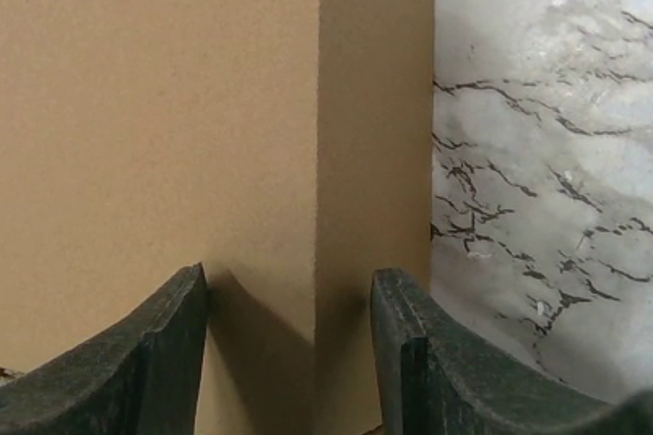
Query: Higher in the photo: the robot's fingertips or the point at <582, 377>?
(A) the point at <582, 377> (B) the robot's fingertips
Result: B
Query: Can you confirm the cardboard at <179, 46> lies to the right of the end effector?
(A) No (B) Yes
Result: A
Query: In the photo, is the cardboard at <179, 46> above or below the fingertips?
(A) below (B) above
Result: B
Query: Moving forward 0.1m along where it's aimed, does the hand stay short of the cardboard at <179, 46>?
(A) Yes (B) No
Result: B
